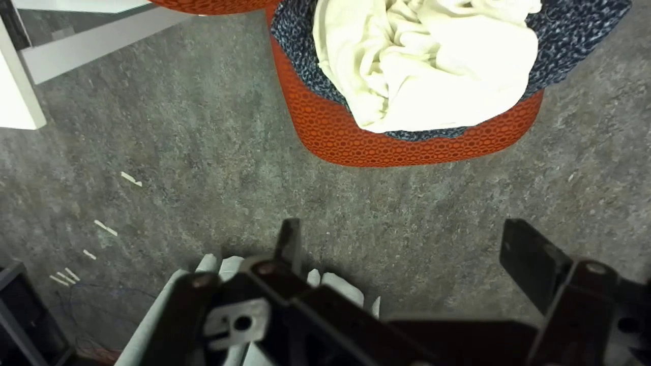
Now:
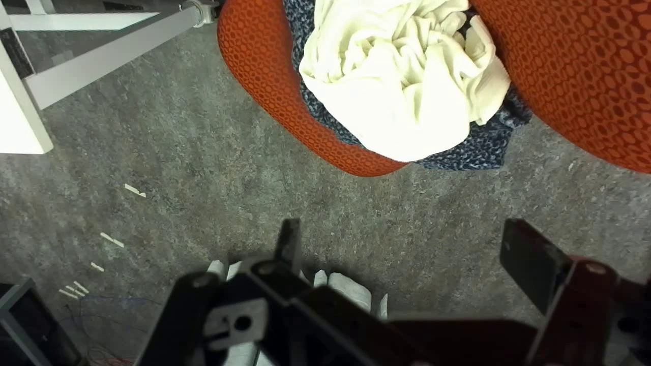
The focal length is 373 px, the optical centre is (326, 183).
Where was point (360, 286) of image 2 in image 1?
[354, 287]
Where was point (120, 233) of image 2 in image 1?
[114, 221]
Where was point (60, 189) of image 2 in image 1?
[56, 174]
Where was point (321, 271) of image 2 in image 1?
[315, 270]
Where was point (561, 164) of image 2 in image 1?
[561, 174]
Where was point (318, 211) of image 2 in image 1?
[315, 209]
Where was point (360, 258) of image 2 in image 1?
[355, 259]
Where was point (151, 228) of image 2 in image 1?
[145, 218]
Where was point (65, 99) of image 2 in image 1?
[66, 83]
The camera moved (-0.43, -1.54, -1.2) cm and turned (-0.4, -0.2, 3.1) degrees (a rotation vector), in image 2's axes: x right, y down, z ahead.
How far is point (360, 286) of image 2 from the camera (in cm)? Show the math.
Same point in image 1: (354, 287)
Lens distortion: small
With the camera's turn undone = (354, 287) rotated by (0.4, 0.2, -3.1) degrees = (361, 283)
Disparity in y = 283 − 286 = -3 px, too small to triangulate
Depth ≈ 174.2 cm
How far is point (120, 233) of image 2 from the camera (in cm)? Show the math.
Same point in image 1: (114, 221)
Lens distortion: small
With the camera's turn undone = (114, 221) rotated by (0.4, 0.2, -3.1) degrees = (118, 230)
Disparity in y = 230 − 233 = -3 px, too small to triangulate
Depth ≈ 184.0 cm
